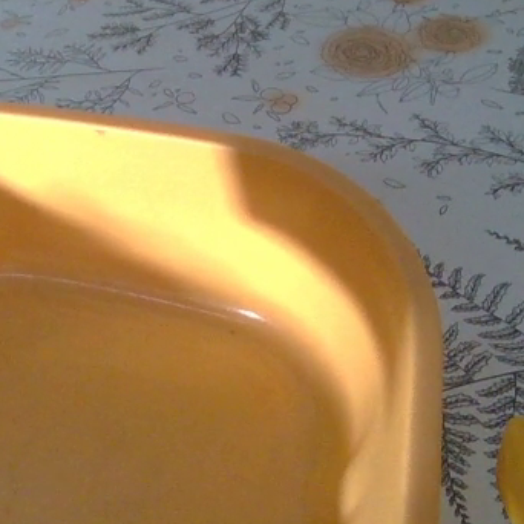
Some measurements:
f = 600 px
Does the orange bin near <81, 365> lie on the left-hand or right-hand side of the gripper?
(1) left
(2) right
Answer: 1
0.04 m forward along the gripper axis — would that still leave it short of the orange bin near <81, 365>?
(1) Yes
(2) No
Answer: 1
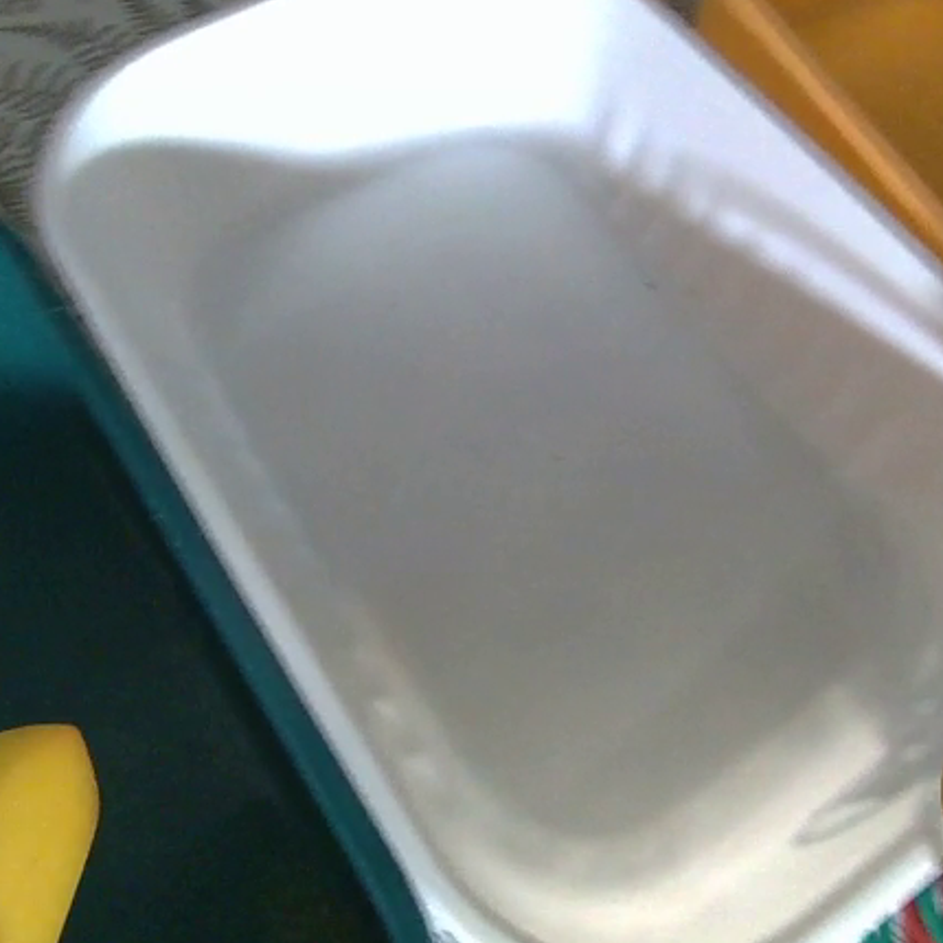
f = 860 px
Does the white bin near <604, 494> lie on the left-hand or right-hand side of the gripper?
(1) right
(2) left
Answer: 1
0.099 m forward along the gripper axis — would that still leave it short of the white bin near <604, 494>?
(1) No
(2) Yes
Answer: 2
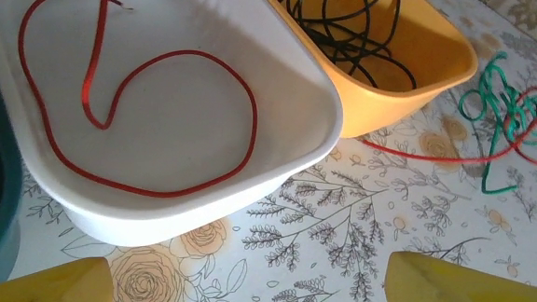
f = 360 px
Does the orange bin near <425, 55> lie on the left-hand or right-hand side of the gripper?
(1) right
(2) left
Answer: 1
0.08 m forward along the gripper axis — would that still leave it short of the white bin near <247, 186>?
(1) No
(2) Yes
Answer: 1
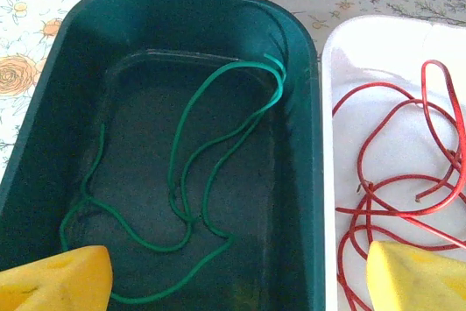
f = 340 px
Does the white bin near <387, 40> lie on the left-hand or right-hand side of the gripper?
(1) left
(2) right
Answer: 2
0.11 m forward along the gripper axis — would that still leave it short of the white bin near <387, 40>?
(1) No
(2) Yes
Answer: 2
